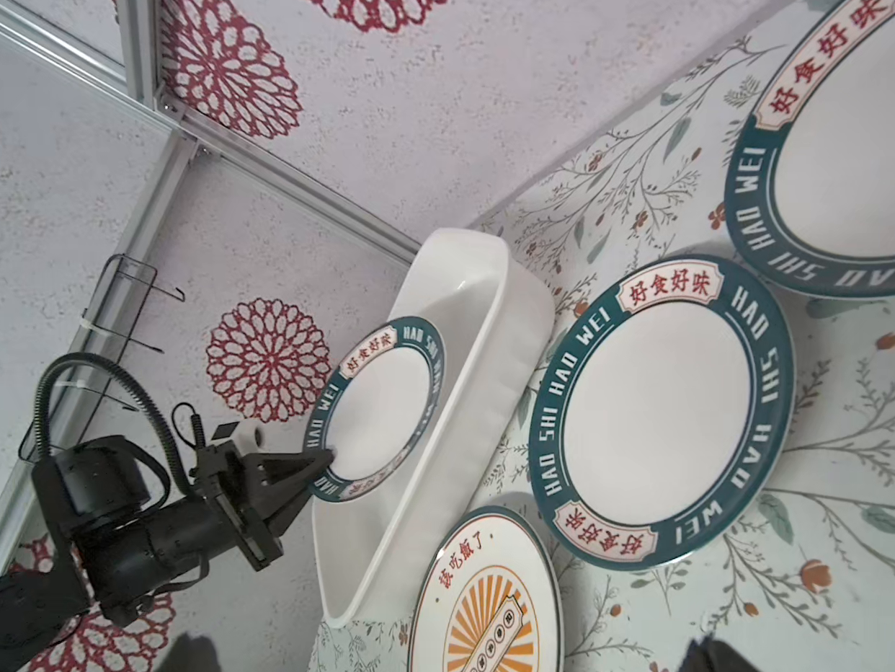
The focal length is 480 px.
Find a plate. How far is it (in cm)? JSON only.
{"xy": [664, 396], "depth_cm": 28.9}
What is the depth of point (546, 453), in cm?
34.9
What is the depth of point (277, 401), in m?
0.70
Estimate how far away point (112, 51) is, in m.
0.58
